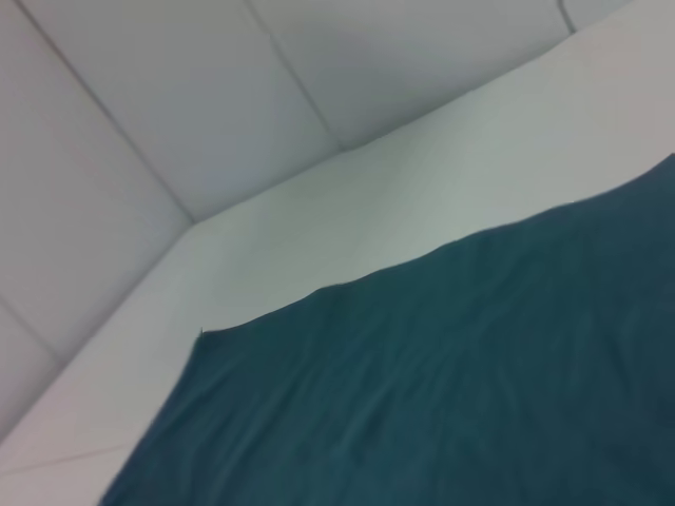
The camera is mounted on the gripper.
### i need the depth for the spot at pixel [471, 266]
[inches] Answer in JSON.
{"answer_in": 21.3}

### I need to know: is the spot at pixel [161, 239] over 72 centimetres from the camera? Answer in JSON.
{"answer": true}

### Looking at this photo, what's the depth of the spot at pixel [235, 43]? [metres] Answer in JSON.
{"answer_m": 1.017}

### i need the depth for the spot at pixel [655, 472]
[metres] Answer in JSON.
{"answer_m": 0.300}

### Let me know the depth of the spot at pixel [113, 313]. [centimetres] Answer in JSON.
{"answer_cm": 108.4}

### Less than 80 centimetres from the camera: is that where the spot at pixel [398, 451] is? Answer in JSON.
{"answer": true}

